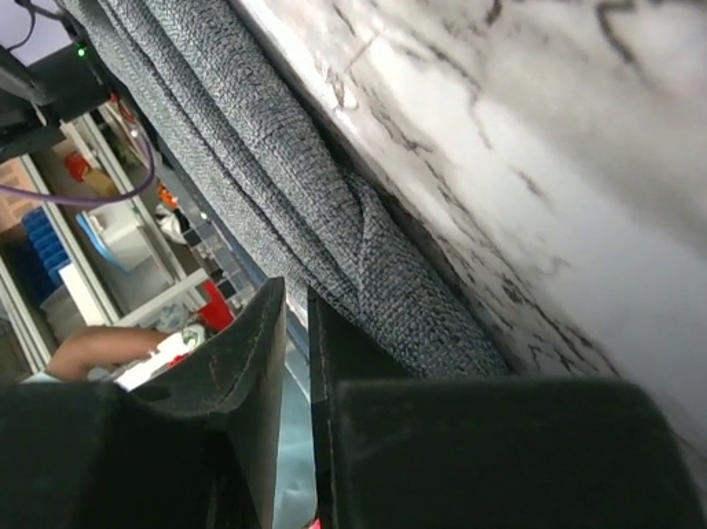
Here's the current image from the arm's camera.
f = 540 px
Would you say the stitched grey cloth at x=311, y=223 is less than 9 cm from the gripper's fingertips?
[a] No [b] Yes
b
